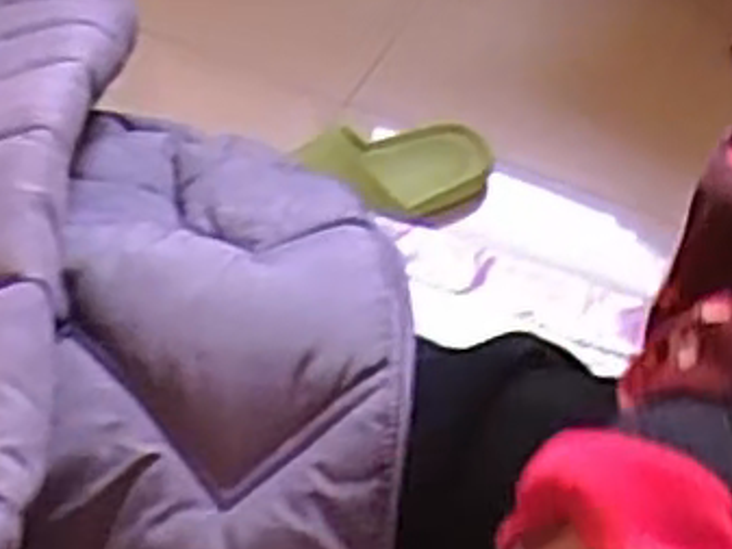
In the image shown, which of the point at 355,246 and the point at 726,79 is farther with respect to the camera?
the point at 726,79

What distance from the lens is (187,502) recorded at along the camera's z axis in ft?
1.27

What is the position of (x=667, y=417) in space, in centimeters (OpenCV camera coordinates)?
(7.3, 3.4, 32.7)

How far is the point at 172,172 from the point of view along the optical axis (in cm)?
55.5

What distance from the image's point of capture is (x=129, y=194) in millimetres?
532

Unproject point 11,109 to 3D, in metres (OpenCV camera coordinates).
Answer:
(-0.120, -0.056, 0.444)

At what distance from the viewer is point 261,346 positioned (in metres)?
0.41

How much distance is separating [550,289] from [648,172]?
73.2 centimetres

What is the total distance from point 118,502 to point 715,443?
6.73 inches

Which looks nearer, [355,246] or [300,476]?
[300,476]

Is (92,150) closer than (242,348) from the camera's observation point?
No

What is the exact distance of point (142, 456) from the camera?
392 mm

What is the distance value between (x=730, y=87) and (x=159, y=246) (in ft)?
3.34

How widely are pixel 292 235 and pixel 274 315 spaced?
6.9cm

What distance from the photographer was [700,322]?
341 mm

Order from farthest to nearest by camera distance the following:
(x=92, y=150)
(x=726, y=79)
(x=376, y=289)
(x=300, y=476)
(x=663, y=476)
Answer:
(x=726, y=79) > (x=92, y=150) > (x=376, y=289) > (x=300, y=476) > (x=663, y=476)

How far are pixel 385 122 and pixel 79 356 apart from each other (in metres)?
0.83

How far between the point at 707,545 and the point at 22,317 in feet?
0.62

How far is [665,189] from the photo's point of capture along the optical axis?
1.38 metres

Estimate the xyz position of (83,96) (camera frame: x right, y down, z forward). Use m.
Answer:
(-0.102, -0.064, 0.473)

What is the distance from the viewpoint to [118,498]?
0.39m

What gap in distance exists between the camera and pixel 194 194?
53.5cm

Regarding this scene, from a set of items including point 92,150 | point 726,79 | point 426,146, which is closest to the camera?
point 92,150
